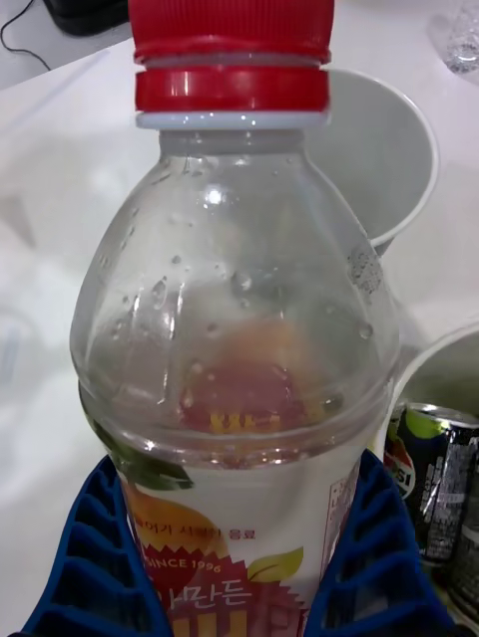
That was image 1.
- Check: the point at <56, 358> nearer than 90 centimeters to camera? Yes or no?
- yes
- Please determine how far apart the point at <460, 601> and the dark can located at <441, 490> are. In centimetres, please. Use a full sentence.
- A straight line from the point at <460, 601> to the dark can located at <441, 490> would be 6.9 centimeters long.
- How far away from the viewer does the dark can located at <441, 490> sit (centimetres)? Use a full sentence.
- The z-distance from the camera to the dark can located at <441, 490> is 27.0 centimeters.
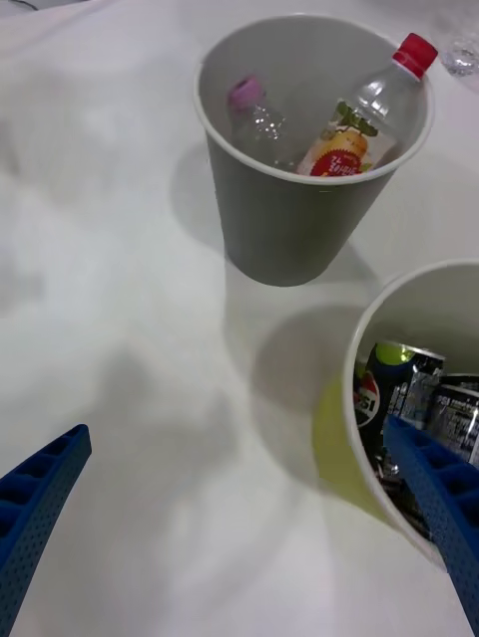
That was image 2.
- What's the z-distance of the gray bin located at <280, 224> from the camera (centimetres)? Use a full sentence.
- The z-distance from the camera to the gray bin located at <280, 224> is 36.7 centimeters.
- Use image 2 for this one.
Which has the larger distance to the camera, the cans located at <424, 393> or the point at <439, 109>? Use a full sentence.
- Seen from the camera, of the cans located at <424, 393> and the point at <439, 109> the further one is the point at <439, 109>.
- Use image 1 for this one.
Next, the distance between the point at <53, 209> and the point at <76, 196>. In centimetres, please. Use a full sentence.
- The point at <76, 196> lies at a distance from the point at <53, 209> of about 4.1 centimeters.
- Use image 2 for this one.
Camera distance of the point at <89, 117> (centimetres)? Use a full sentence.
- Measured from the camera, the point at <89, 117> is 61.5 centimeters away.
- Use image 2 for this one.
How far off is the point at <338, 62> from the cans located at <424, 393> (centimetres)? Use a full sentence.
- Taking depth into account, the cans located at <424, 393> and the point at <338, 62> are 34.0 centimeters apart.
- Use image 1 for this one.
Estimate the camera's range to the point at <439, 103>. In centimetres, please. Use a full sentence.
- The point at <439, 103> lies at roughly 62.6 centimeters from the camera.
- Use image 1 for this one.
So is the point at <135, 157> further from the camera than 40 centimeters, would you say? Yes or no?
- yes
